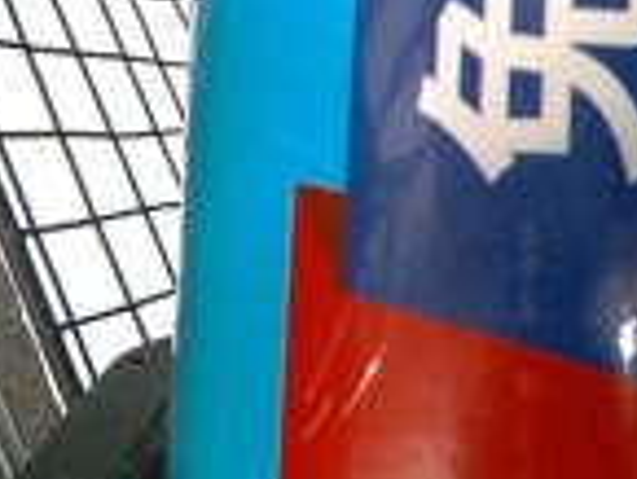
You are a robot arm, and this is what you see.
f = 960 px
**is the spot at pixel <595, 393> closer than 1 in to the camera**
No

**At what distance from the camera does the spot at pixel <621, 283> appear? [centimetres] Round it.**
5 cm

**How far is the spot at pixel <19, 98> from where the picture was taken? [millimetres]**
140 mm

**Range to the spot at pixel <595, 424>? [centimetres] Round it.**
5 cm

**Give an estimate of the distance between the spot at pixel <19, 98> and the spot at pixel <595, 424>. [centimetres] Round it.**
11 cm

